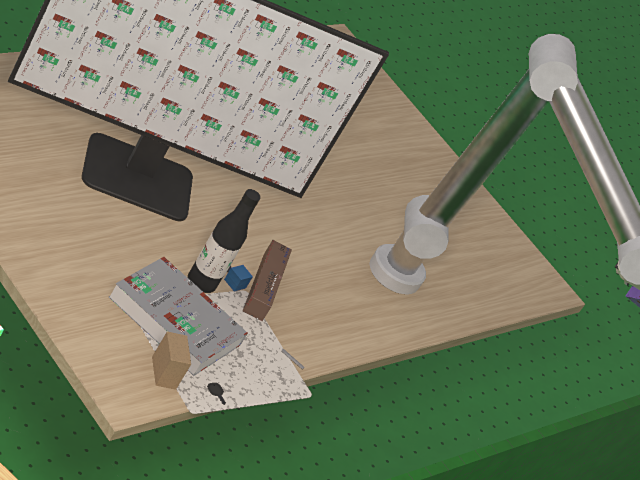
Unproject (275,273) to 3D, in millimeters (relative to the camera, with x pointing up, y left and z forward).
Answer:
(-64, 85, 3604)

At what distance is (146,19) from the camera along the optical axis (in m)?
3.457

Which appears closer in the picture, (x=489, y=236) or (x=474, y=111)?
(x=489, y=236)

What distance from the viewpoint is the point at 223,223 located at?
3459 mm

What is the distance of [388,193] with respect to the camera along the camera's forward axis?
405.0cm

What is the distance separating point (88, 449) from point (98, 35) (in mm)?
979

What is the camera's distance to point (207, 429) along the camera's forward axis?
421.7 centimetres

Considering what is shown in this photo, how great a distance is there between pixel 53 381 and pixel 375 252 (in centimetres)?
79.8

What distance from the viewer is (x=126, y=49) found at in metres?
3.499

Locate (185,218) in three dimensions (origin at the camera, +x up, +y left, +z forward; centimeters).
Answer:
(4.2, 26.0, 366.1)

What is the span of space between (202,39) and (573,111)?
2.286ft

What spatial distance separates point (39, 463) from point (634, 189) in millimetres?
2540

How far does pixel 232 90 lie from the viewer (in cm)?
355.2

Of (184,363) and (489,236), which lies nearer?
(184,363)

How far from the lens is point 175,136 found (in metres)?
3.622

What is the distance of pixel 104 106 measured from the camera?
358.2 cm

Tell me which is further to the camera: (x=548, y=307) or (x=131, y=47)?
(x=548, y=307)
